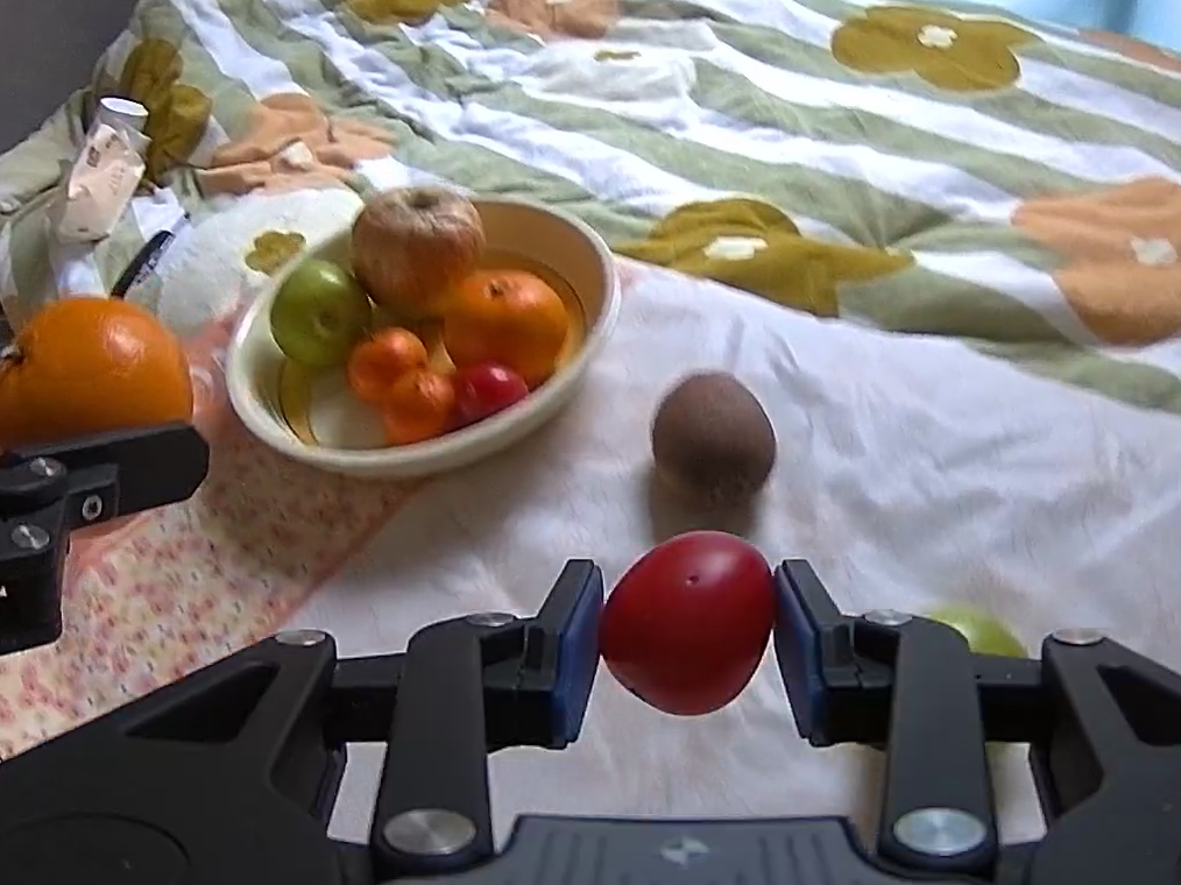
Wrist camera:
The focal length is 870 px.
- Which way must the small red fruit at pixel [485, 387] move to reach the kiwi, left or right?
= right
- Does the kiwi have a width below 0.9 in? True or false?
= false
